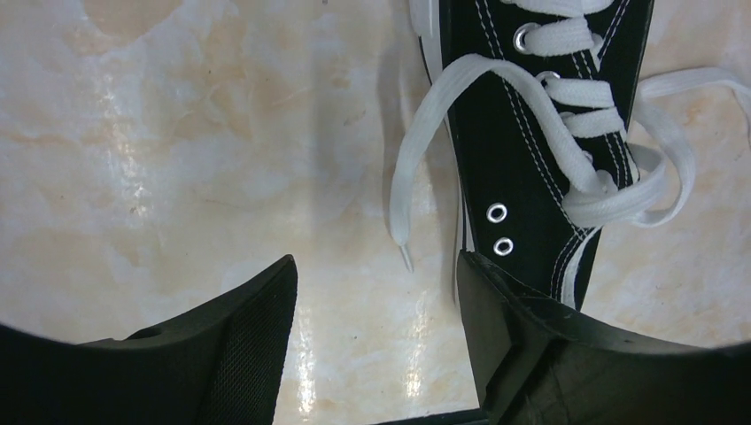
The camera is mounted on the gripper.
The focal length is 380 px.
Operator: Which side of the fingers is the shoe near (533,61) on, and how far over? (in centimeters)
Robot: 5.0 cm right
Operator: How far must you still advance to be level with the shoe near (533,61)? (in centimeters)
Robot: 3.8 cm
